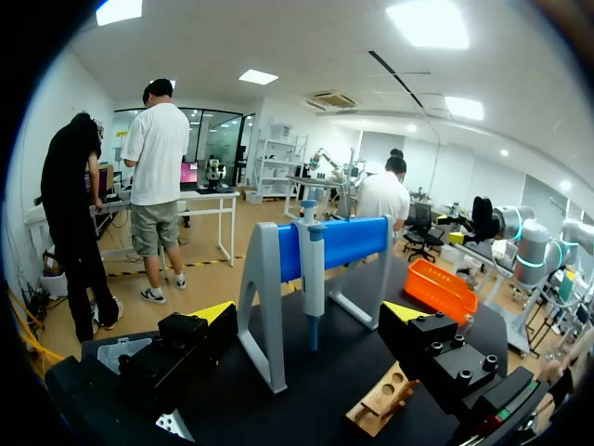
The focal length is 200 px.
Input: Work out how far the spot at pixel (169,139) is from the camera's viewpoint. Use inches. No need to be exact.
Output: ~34 inches.
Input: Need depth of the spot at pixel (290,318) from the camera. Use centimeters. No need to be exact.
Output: ~44 centimeters.
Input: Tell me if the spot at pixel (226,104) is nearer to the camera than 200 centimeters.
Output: No.
